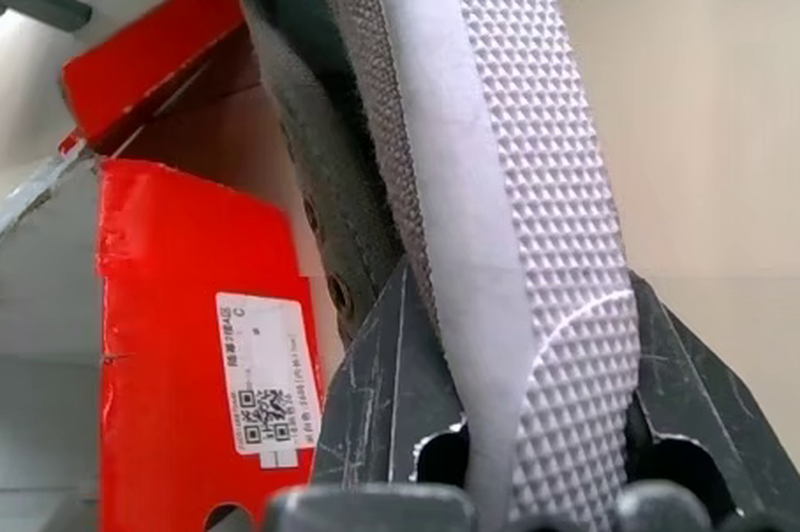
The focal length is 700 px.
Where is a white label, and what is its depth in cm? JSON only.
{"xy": [268, 370], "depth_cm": 23.9}
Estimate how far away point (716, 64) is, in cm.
18.2
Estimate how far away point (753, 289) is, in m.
0.160
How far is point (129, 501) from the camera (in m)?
0.187
